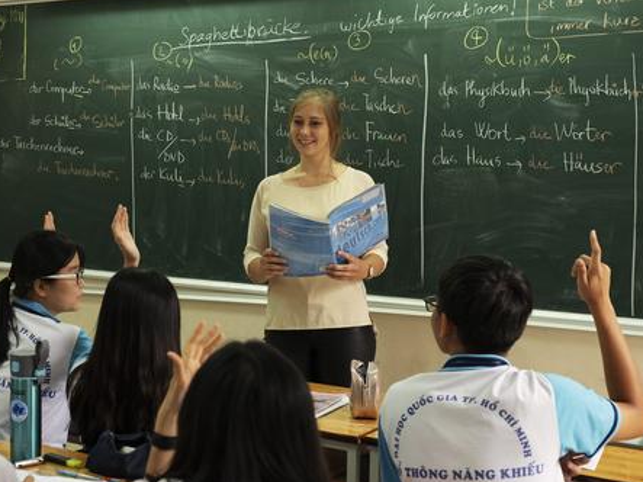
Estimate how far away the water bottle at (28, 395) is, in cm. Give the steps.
Endpoints: (36, 341), (35, 463)
Actual span ≈ 29.6 cm
Span in the image = √((36 - 35)² + (463 - 341)²) = 122 px
Focal length ≈ 1060 px
Depth = focal length × actual span / span in the image = 1060 × 29.6 / 122 = 257.2 cm
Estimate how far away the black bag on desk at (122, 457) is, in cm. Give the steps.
Endpoints: (86, 456), (148, 456)
Actual span ≈ 14.3 cm
Span in the image = 148 - 86 = 62 px
Depth = focal length × actual span / span in the image = 1060 × 14.3 / 62 = 244.5 cm
